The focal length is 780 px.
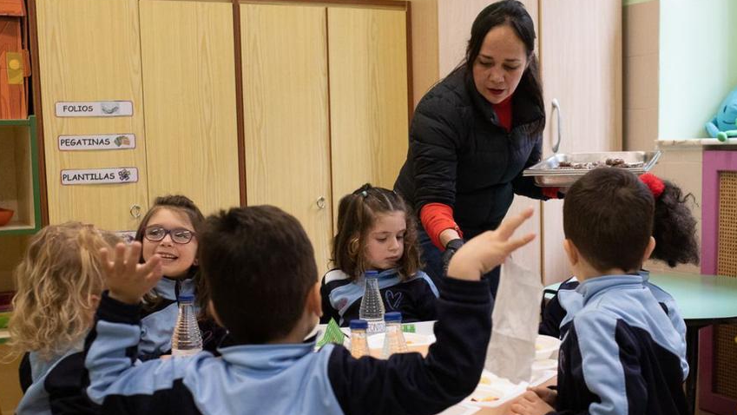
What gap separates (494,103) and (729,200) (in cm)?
168

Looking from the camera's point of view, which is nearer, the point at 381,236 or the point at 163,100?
the point at 381,236

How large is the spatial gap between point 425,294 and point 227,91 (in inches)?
59.1

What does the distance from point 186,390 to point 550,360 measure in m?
1.12

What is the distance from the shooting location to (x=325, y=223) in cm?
375

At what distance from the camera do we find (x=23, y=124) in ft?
10.4

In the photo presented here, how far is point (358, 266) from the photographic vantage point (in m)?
2.53

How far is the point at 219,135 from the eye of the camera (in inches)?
138

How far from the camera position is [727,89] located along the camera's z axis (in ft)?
14.0

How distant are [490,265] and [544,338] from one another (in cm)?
105

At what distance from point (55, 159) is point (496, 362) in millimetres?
2519

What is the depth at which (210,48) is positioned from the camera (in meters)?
3.46

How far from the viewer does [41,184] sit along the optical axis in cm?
319

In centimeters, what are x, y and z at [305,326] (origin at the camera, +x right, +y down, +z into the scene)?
(-10, 18, 119)

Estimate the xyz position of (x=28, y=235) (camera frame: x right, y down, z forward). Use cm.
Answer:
(-150, 12, 345)

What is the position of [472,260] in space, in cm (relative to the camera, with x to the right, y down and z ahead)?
(14, 7, 109)

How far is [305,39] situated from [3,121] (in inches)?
52.9

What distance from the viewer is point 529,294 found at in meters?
1.21

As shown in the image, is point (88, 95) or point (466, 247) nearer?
point (466, 247)

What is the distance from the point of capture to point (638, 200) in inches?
60.3

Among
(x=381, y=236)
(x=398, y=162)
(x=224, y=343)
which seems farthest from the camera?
(x=398, y=162)

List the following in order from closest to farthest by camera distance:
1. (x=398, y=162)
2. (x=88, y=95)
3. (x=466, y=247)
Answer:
1. (x=466, y=247)
2. (x=88, y=95)
3. (x=398, y=162)
